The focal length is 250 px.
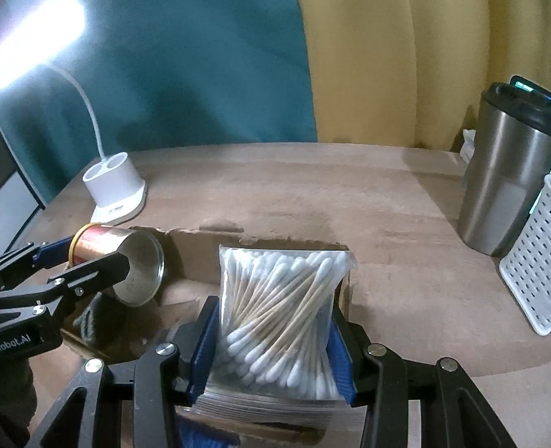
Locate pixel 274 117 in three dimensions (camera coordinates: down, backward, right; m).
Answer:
(-0.177, -0.394, -0.001)

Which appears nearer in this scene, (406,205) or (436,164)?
(406,205)

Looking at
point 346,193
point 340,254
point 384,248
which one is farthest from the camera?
point 346,193

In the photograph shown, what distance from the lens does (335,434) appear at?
0.127m

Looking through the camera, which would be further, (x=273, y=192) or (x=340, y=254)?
(x=273, y=192)

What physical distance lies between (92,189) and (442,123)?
574 mm

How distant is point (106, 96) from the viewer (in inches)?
15.54

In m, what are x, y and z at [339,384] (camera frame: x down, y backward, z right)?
(0.056, -0.074, 0.023)

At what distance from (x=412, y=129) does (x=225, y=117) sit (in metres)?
0.314

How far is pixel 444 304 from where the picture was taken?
179mm

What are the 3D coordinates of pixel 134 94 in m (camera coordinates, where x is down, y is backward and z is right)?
(-0.256, -0.392, -0.273)

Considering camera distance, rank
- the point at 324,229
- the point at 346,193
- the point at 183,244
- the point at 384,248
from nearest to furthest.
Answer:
1. the point at 183,244
2. the point at 384,248
3. the point at 324,229
4. the point at 346,193

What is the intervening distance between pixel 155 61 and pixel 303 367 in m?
0.469

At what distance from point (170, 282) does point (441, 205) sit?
0.324 meters

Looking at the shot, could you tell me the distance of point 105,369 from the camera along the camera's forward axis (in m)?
0.059

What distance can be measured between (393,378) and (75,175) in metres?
0.790

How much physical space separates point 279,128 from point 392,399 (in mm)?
417

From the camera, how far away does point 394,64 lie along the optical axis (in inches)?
10.27

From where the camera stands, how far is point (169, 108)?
0.411 meters

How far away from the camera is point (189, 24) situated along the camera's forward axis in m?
0.277

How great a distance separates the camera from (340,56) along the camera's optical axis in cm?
28.1

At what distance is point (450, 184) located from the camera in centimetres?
28.7
